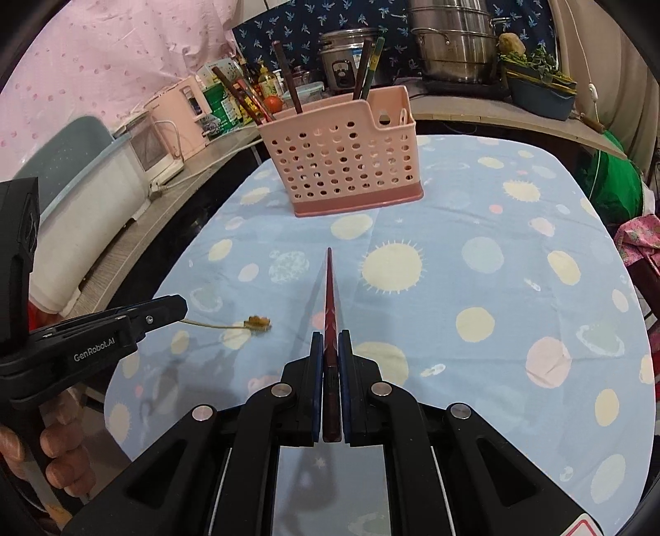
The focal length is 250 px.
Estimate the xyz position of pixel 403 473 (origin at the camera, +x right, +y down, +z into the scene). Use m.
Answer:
(0.015, 0.042, 0.042)

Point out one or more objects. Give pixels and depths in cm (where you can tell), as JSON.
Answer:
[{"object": "dark red chopstick", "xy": [330, 297]}, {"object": "gold spoon", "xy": [258, 322], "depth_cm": 25.2}]

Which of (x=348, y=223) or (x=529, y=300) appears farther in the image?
(x=348, y=223)

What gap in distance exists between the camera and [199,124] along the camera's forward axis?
0.613 metres

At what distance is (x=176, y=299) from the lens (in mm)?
162

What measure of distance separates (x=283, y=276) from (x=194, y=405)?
17.9cm

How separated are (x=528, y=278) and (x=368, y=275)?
0.169 m

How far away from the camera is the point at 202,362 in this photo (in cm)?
24.4

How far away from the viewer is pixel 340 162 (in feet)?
0.947

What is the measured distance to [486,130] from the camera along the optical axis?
0.466 m

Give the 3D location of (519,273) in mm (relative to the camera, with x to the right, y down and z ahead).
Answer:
(187, -3, 205)

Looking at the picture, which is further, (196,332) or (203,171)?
(203,171)

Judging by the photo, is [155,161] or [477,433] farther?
[155,161]

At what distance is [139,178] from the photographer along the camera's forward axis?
401 mm

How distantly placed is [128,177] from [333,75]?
72.4 centimetres

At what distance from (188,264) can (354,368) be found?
1.240 feet

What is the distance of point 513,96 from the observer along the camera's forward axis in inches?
18.12

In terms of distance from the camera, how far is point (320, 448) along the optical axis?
165mm
